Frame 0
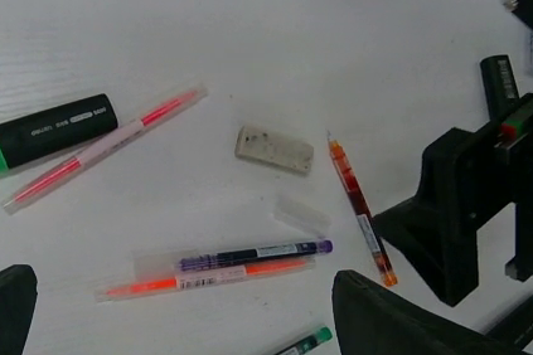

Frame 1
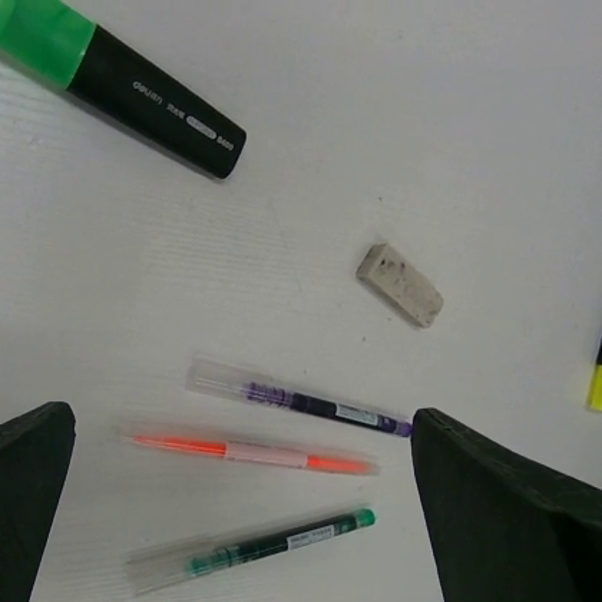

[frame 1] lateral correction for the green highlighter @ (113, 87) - Left 0.051 metres
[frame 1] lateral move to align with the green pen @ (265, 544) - Right 0.009 metres
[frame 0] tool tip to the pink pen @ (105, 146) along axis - 0.153 metres
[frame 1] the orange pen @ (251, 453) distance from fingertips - 0.136 metres
